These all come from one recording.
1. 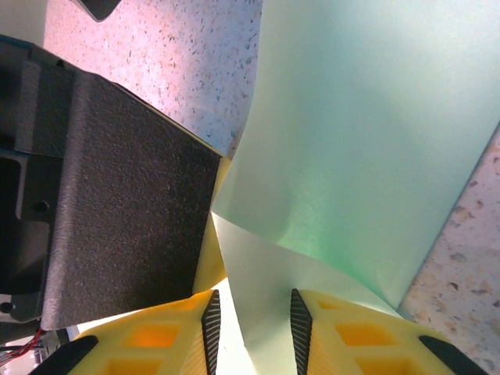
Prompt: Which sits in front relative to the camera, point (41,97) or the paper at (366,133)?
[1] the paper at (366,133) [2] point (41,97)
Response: 2

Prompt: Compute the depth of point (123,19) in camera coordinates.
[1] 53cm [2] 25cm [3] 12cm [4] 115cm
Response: 2

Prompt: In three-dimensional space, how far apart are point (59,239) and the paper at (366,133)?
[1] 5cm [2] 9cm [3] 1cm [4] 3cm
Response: 2

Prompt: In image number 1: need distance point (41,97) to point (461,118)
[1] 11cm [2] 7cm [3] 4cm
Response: 1

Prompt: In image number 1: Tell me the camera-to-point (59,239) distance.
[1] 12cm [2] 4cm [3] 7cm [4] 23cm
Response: 3

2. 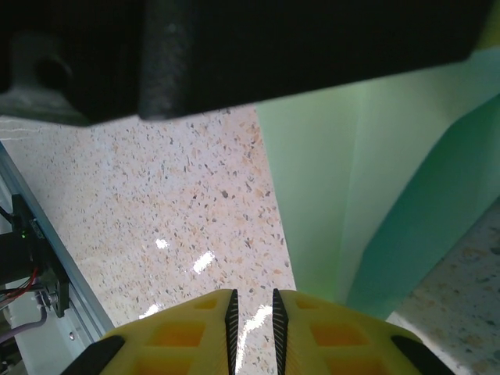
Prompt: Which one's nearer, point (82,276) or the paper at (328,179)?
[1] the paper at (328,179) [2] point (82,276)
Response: 1

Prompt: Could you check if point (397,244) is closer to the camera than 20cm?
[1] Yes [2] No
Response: 1

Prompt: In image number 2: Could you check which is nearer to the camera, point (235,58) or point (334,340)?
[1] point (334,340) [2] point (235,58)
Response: 2

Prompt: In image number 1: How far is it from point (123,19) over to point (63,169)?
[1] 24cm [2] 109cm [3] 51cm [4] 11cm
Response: 1

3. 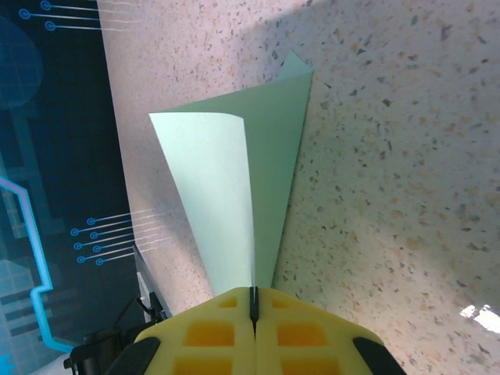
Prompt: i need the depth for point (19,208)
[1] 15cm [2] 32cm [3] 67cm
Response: 3

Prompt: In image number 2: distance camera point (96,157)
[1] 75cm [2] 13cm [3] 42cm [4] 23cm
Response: 4

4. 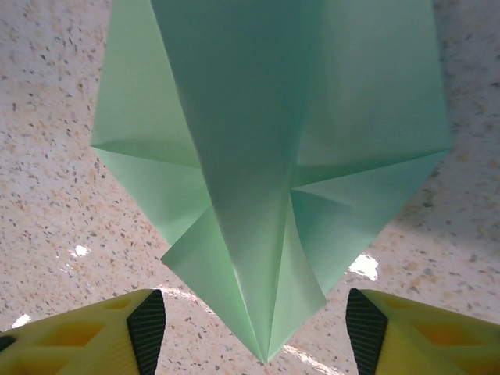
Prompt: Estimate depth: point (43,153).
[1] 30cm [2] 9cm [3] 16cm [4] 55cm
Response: 3

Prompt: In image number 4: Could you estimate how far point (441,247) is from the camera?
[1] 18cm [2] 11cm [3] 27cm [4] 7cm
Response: 2

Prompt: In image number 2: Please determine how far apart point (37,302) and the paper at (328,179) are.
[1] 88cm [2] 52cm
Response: 2

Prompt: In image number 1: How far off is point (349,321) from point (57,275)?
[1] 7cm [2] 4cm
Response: 1

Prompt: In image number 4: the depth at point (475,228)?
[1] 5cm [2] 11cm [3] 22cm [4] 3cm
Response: 2

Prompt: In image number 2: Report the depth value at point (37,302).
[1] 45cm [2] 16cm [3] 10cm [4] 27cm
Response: 1

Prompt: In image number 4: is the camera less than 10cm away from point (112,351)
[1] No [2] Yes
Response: 2

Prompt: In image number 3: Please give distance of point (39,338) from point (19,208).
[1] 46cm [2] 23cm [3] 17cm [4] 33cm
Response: 4

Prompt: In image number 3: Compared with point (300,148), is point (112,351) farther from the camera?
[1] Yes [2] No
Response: 1

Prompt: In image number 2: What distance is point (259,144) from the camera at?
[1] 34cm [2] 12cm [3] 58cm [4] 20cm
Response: 2

